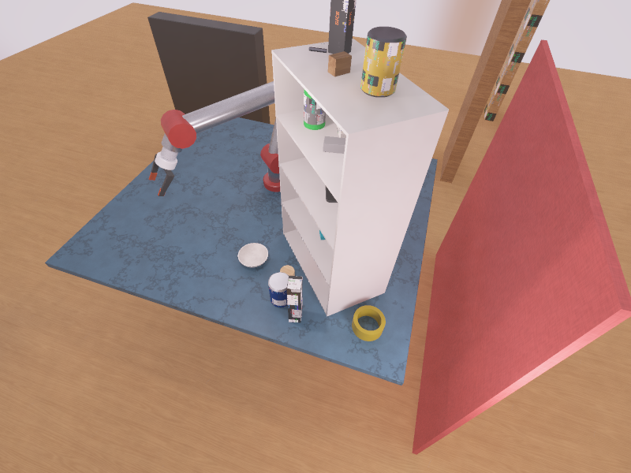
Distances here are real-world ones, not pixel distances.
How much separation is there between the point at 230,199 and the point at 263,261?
38.3cm

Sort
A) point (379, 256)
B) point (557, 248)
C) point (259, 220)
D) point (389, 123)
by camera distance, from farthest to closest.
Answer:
point (259, 220)
point (379, 256)
point (557, 248)
point (389, 123)

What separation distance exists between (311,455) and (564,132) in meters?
1.508

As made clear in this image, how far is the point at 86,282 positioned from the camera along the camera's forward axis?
6.586ft

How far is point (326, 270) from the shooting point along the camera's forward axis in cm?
103.4

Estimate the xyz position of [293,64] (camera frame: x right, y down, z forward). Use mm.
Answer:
(-52, -401, 792)

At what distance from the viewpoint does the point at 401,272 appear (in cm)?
125.5

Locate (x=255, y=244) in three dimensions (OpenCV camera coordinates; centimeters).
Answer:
(-22.8, 3.1, 128.4)

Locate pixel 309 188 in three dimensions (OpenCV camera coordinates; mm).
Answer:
(-18, -146, 1022)

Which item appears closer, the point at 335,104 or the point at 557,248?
the point at 335,104

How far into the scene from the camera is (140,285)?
118.4 cm

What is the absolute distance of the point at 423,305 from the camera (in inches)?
77.83

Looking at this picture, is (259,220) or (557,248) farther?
(259,220)

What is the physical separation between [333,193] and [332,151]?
0.496 feet

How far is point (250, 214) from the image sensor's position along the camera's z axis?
1.423 metres

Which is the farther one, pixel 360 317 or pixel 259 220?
pixel 259 220

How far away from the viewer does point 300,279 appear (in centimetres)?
98.0

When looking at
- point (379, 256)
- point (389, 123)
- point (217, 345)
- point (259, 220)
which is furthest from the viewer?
point (217, 345)

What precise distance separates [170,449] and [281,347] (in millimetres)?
645

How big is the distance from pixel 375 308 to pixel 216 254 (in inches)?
24.33

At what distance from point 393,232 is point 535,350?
0.411 m

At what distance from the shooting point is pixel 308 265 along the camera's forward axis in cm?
125.4

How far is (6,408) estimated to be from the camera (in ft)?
5.116
